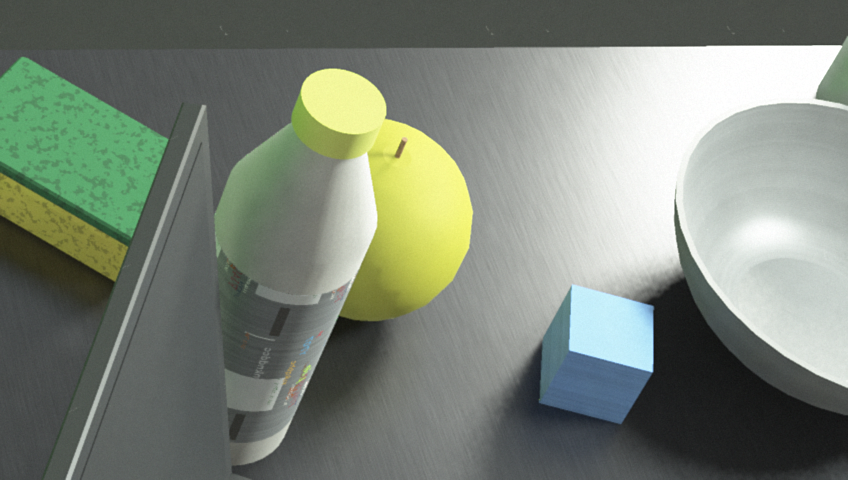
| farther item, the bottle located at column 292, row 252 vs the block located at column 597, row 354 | The block. |
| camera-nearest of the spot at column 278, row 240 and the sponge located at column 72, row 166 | The spot at column 278, row 240. |
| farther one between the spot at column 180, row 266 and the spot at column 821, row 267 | The spot at column 821, row 267. |
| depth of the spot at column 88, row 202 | 96 centimeters. |
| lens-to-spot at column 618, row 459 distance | 99 centimeters. |
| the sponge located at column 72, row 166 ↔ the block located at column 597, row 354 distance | 22 centimeters. |
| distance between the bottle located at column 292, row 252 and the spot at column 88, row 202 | 15 centimeters. |
